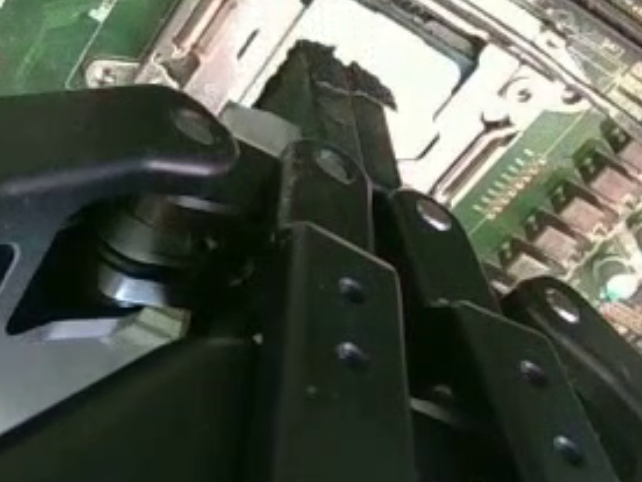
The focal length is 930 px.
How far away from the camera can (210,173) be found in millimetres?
108

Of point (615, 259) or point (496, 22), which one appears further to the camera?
point (615, 259)

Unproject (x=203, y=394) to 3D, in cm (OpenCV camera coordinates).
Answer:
(-1.0, 1.3, 8.1)

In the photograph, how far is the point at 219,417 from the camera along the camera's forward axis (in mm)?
79

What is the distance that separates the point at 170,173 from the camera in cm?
10.3

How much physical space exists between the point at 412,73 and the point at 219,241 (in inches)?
4.16

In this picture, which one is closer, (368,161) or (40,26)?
(368,161)

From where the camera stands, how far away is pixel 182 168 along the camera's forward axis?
0.342 ft

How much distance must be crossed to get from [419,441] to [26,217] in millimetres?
43

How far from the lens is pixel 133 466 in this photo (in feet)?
0.231

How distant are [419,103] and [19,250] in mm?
134

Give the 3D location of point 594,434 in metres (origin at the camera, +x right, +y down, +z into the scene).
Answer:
(0.026, 0.018, 0.092)

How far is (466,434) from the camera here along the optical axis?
0.092 meters

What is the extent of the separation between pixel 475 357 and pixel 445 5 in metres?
0.124

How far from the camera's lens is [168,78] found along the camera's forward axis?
0.205 metres

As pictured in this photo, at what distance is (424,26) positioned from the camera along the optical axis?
0.665ft

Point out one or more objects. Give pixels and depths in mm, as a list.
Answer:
- cpu (417, 43): 200 mm

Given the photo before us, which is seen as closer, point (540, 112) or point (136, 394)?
point (136, 394)
